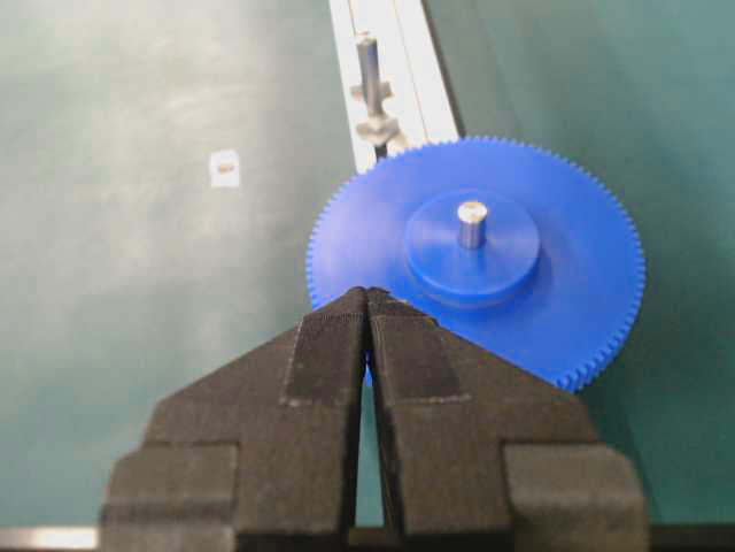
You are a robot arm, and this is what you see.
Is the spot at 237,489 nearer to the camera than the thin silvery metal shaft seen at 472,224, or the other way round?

the spot at 237,489

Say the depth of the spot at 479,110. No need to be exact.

43 centimeters

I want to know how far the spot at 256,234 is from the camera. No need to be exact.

40 centimeters

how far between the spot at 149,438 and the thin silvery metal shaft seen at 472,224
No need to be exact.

21 centimeters

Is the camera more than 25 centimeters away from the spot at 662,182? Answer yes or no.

yes

